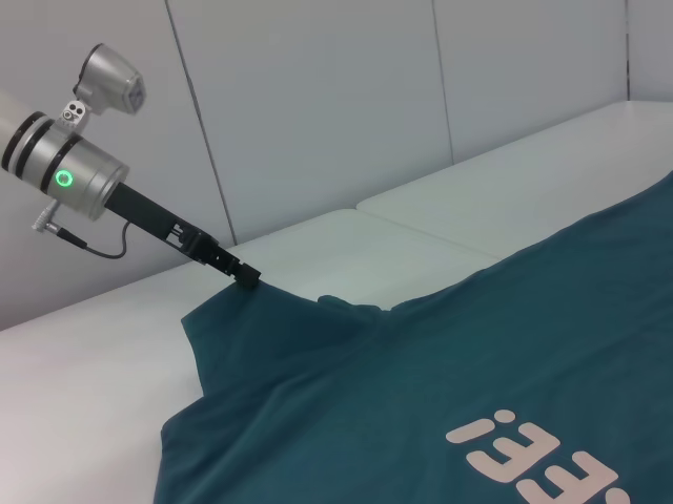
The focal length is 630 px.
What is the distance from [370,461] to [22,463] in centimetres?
29.4

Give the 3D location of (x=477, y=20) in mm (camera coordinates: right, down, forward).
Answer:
(211, -366, 1003)

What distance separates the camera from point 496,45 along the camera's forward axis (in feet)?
3.388

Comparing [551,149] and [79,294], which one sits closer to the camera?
[79,294]

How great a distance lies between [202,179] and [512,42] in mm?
552

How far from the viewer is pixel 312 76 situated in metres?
0.905

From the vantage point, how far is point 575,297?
56.5 cm

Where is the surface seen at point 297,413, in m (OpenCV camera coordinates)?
(-0.034, 0.121, 0.483)

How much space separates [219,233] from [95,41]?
0.293 m

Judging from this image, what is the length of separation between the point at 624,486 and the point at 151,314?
0.543m

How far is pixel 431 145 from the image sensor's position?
1.031 metres

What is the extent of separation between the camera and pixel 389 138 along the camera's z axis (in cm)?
99.1

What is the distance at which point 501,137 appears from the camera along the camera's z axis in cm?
108.8

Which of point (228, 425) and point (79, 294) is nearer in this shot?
point (228, 425)

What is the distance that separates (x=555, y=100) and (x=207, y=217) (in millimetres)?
641

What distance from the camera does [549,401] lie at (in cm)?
44.2

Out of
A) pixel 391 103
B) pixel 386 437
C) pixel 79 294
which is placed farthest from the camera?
pixel 391 103

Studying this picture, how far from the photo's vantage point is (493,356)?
0.505 metres

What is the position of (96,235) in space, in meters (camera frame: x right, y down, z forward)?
(-0.322, -0.024, 0.839)

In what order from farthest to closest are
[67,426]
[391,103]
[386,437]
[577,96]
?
[577,96] → [391,103] → [67,426] → [386,437]

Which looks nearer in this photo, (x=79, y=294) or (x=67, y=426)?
(x=67, y=426)

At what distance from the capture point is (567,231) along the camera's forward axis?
2.289 ft

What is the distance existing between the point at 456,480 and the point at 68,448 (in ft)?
1.054
